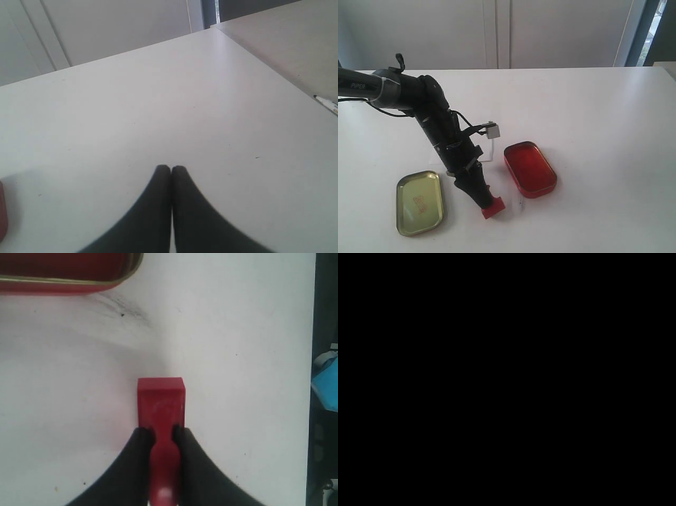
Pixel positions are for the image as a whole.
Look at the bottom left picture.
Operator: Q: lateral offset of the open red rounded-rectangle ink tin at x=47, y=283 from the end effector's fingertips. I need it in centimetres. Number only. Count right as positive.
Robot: -4.0
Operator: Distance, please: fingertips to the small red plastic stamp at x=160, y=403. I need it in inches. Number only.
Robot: 0.8
